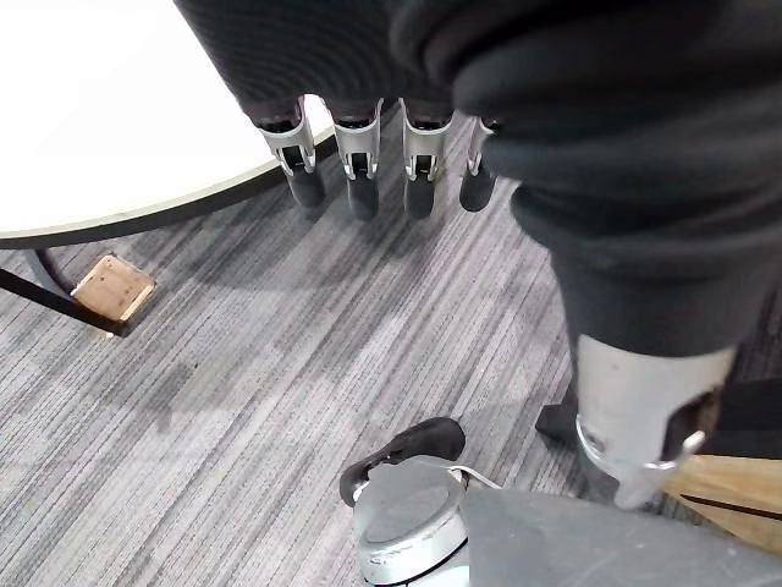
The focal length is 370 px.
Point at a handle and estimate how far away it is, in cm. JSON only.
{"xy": [438, 437], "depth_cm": 57.7}
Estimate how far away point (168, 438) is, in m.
0.595
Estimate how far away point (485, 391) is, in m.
0.628
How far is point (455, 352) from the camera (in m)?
0.648
